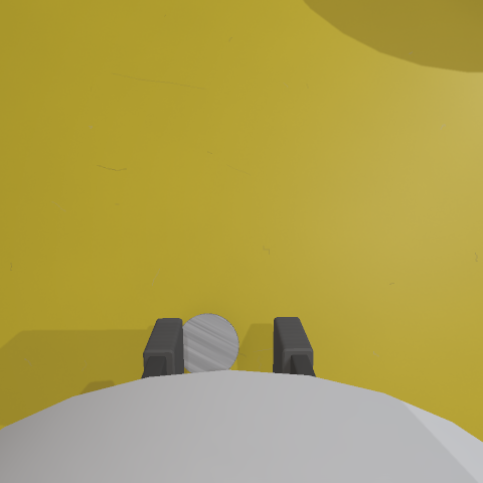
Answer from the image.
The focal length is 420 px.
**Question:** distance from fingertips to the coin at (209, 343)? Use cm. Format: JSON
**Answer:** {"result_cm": 2}

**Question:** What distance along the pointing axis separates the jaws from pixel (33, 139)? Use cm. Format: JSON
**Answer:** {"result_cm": 5}

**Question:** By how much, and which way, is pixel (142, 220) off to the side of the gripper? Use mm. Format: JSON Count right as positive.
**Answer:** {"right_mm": -33}

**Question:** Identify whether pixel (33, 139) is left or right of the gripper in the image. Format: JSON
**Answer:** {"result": "left"}

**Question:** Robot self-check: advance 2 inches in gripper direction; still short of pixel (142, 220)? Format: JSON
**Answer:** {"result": false}

